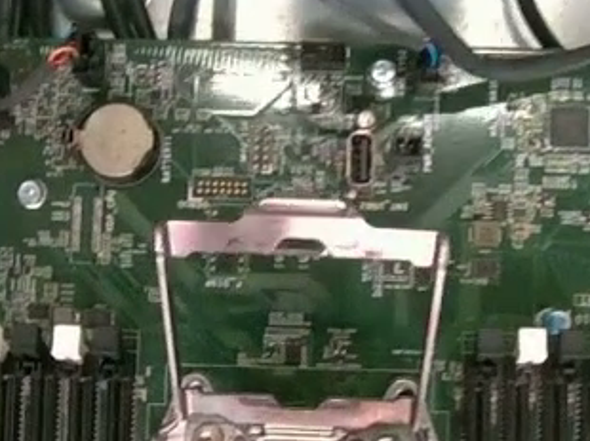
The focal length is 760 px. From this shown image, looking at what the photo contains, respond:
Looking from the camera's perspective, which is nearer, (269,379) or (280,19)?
(269,379)

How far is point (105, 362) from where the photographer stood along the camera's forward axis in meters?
0.19

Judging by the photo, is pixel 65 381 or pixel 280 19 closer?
pixel 65 381

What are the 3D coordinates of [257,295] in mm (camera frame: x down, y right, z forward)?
(20, -10, 203)

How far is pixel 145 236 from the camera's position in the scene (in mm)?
205

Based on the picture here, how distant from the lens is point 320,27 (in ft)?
0.75

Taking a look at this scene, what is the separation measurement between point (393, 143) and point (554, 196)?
0.05 meters

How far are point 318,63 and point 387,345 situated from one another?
7.9 cm

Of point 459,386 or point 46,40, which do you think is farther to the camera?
point 46,40

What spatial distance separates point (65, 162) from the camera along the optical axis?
0.21 metres

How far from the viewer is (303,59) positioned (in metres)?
0.21

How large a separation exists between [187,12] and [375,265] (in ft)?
0.31

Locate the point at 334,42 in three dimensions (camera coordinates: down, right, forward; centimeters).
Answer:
(-4.8, 1.1, 21.0)

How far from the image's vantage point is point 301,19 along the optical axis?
22.8cm

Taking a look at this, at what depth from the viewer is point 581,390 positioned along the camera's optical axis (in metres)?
0.19

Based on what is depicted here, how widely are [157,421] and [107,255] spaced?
46 mm

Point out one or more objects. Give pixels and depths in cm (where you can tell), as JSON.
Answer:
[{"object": "green motherboard", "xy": [568, 206], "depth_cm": 20.4}, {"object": "cpu cover", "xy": [303, 229]}]

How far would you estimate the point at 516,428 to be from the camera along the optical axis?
0.19 metres
